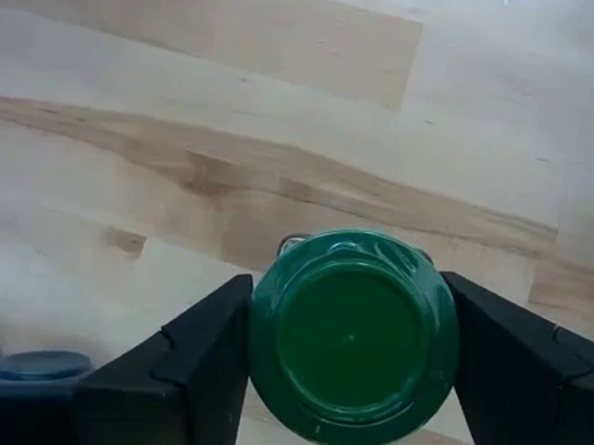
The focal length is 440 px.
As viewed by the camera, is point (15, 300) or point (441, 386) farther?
point (15, 300)

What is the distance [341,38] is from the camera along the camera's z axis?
7.98 inches

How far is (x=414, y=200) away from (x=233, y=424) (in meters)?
0.136

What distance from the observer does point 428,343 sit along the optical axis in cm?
8.7

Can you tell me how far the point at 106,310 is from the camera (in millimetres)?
203

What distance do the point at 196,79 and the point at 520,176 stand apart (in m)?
0.156

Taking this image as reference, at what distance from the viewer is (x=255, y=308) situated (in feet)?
0.302

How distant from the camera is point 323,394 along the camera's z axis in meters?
0.088

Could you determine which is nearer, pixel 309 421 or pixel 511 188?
pixel 309 421

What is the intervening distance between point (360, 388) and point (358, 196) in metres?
0.119

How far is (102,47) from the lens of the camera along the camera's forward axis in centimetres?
21.3

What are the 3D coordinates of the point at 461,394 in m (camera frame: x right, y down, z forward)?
(0.035, 0.036, 0.090)

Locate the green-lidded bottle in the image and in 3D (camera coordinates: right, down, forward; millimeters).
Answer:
[353,335], at (12, 23, 88)

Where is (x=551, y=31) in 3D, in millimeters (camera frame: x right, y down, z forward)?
(117, -87, 194)

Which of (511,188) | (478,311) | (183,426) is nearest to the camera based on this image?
(183,426)

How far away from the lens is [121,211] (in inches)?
8.11

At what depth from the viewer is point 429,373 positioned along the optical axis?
8.7 cm

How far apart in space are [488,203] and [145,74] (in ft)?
0.559
